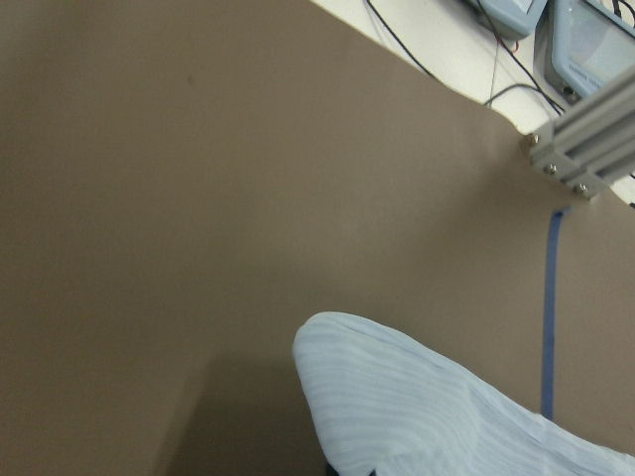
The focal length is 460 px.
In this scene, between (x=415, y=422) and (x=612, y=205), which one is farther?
(x=612, y=205)

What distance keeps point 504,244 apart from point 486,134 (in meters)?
0.094

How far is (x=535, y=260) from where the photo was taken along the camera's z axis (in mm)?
335

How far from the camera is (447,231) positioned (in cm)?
31.0

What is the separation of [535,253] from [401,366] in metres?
0.172

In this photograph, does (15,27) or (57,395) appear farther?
(15,27)

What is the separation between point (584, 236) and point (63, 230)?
366 mm

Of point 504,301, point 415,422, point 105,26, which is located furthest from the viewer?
point 504,301

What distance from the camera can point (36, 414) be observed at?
183 mm

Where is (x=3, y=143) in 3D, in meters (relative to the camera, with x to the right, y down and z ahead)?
(-0.147, -0.046, 0.214)

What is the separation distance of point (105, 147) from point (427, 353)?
19.7cm

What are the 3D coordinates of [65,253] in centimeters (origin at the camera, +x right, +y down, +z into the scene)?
(-11.4, 0.6, 20.8)

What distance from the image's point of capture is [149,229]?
228 mm

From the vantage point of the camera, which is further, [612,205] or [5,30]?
[612,205]

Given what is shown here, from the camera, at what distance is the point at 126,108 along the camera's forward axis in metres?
0.246

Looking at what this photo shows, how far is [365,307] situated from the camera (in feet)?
0.856

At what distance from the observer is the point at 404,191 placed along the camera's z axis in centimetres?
30.7

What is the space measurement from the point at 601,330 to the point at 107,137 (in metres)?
0.352

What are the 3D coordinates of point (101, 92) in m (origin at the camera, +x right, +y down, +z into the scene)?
(-0.114, -0.078, 0.243)

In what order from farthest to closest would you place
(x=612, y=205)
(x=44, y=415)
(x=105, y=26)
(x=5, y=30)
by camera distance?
(x=612, y=205) > (x=105, y=26) > (x=5, y=30) > (x=44, y=415)

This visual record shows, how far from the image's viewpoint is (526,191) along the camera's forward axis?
359 millimetres

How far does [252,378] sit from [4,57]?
0.661ft

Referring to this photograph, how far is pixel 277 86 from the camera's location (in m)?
0.294
